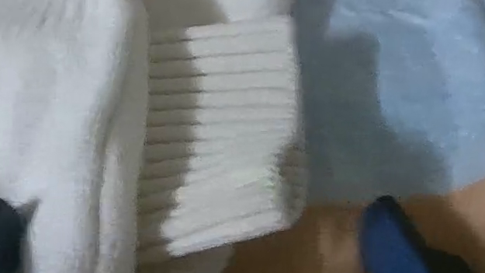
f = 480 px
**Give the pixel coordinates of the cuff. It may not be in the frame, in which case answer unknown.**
(225,142)

